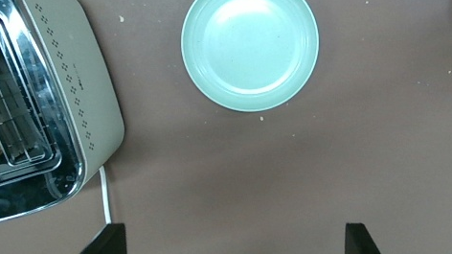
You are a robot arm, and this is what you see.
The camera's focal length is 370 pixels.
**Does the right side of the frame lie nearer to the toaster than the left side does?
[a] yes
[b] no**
[b] no

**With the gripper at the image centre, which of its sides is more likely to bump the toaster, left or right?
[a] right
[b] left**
[b] left

